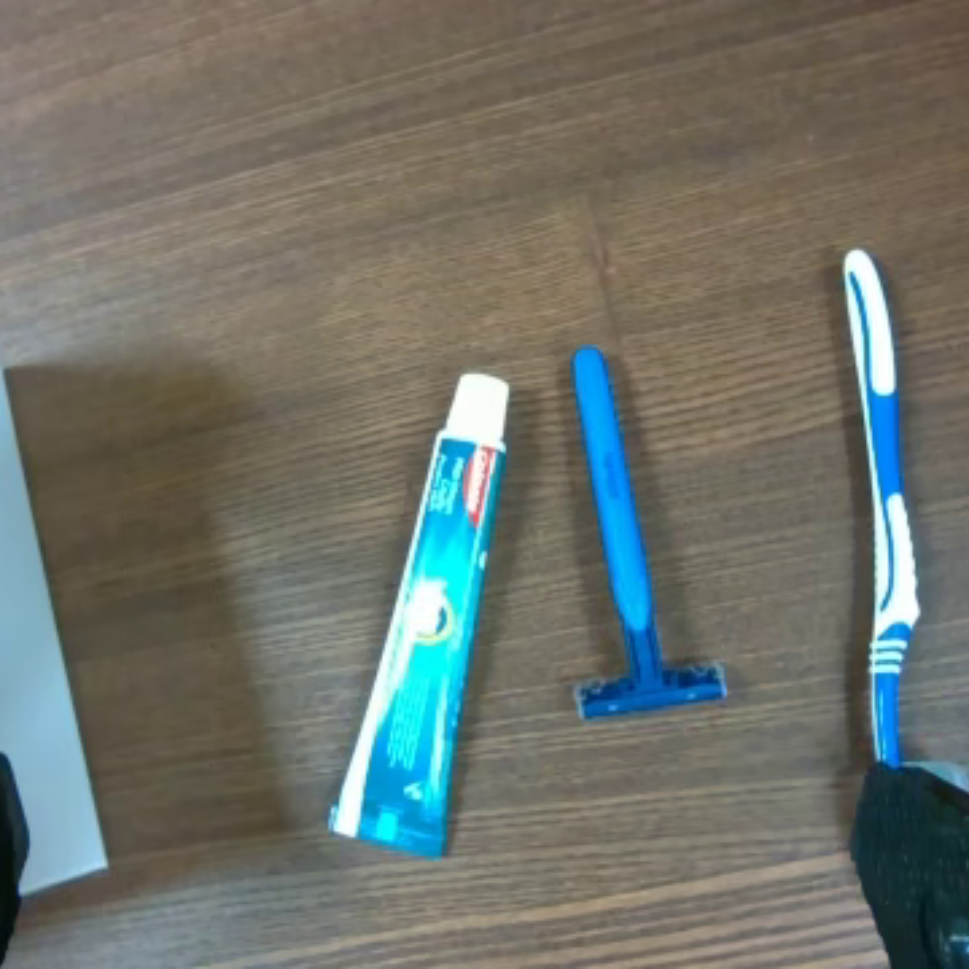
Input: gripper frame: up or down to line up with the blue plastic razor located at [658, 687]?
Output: In the gripper frame, the vertical direction toward the blue plastic razor located at [658, 687] is down.
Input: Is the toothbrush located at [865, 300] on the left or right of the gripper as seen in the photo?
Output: It's right for the toothbrush located at [865, 300].
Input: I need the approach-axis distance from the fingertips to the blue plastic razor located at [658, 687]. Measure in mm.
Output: Around 129 mm to go.
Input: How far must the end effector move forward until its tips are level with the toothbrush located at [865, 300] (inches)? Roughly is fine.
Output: The toothbrush located at [865, 300]: 8 in.
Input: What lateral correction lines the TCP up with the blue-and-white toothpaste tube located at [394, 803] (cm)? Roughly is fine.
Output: For the blue-and-white toothpaste tube located at [394, 803]: 2 cm left.
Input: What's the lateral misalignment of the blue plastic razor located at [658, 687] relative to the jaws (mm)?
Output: That's 55 mm right.
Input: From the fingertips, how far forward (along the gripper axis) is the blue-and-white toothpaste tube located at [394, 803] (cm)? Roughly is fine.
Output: Still 12 cm.
